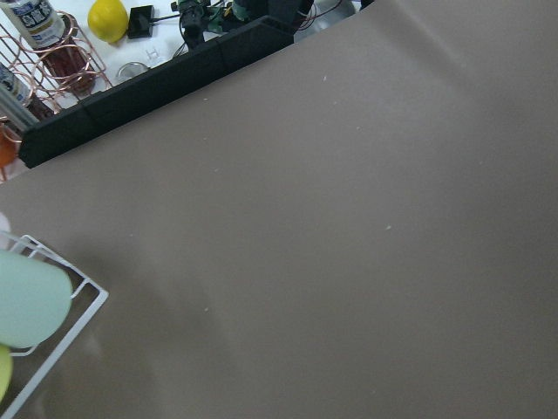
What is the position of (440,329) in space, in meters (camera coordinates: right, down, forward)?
(0.158, 0.115, 0.397)

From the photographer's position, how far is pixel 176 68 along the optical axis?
515mm

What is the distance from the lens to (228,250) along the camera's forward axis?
45.1 centimetres

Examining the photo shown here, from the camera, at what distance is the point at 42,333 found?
343mm

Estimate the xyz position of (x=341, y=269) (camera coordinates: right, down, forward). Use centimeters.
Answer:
(6.6, 6.1, 43.0)

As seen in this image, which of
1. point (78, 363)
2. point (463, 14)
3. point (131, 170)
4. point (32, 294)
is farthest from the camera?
point (463, 14)

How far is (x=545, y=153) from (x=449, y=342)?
0.816 ft

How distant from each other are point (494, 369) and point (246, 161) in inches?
13.37

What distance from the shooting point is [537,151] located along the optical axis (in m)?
0.46

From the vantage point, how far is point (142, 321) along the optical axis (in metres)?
0.43

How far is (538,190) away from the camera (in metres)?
0.45

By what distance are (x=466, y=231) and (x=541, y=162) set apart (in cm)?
12.6

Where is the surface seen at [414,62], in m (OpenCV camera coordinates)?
(0.177, -0.196, 0.531)

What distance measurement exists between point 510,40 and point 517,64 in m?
0.04

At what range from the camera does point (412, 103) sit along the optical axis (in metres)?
0.51

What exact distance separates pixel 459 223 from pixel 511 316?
0.10m

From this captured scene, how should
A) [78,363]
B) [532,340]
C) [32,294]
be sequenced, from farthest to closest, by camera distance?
[78,363] > [532,340] > [32,294]

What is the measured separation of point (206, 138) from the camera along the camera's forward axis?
0.51 metres

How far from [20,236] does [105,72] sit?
12.28 inches

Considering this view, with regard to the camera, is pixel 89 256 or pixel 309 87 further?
pixel 309 87

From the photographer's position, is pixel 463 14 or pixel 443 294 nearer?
pixel 443 294

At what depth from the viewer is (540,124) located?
0.48m
